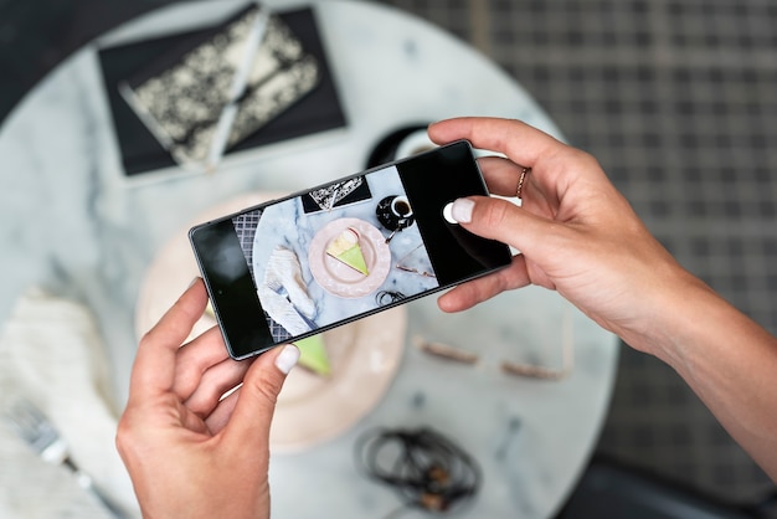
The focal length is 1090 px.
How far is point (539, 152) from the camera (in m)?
0.61
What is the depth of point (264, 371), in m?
0.56
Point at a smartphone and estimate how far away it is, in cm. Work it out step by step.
Pixel: (343, 250)
Endpoints: (209, 294), (487, 193)
Size in the image = √((487 − 209)² + (294 − 193)²) = 296 px
Actual size ≈ 16.0 cm
Distance from the camera = focal length × actual size ÷ size in the image = 1090 × 16.0 ÷ 296 = 58.9 cm
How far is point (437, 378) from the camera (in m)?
0.68
